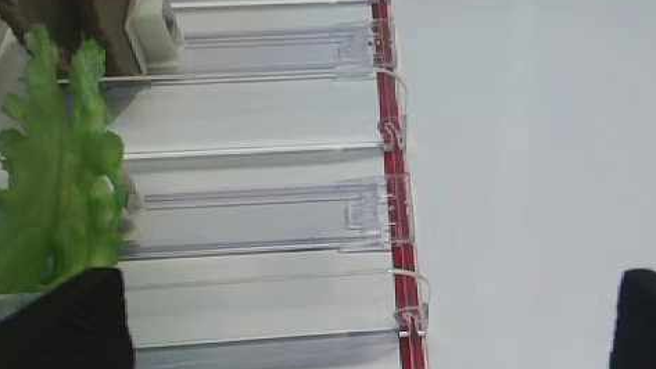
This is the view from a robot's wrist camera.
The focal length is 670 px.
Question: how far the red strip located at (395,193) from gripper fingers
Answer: 220 mm

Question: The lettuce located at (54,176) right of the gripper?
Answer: no

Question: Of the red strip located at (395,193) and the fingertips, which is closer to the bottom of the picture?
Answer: the fingertips

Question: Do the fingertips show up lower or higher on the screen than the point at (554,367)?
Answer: higher

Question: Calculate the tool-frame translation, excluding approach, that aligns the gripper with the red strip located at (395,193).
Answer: right 11 mm; down 73 mm

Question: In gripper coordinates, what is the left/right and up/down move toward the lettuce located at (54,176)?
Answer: left 118 mm; down 29 mm

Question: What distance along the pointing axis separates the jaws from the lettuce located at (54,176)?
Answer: 128 mm

